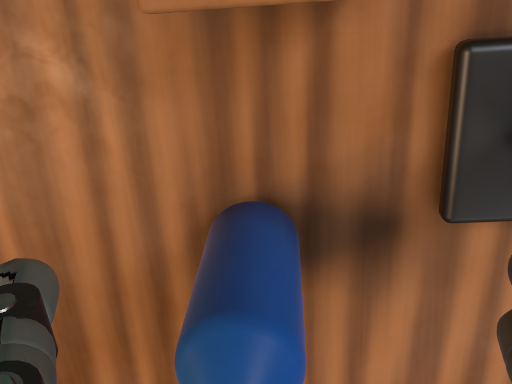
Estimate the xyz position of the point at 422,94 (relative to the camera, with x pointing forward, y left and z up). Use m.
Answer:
(0.365, -0.127, 0.074)

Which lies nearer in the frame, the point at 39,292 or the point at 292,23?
the point at 39,292

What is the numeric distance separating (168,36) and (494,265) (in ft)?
1.106

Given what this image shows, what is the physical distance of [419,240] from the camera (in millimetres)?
417

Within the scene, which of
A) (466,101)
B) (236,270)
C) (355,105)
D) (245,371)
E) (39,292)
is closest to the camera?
(39,292)

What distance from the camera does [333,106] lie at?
37.2 centimetres

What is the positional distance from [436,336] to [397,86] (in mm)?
248

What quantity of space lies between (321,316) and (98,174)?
0.796 feet

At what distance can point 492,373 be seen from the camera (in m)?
0.476

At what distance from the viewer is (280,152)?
0.390 m

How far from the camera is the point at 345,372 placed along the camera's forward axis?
0.485 m

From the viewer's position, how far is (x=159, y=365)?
1.618 feet

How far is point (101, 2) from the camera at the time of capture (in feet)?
1.143

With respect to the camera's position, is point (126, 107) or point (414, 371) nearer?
point (126, 107)

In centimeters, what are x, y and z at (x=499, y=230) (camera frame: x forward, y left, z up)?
(41.0, -20.8, -3.3)

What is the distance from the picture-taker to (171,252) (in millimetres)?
435

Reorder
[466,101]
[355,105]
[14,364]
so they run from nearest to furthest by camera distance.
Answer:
[14,364] → [466,101] → [355,105]

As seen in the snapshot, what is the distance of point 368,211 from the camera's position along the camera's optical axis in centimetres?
40.8

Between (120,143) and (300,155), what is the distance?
148 millimetres

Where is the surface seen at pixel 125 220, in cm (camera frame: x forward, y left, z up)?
(42.4, 11.5, -2.5)

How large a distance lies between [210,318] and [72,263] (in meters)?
0.225

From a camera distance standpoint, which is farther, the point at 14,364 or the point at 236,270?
the point at 236,270

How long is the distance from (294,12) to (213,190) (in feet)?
0.512
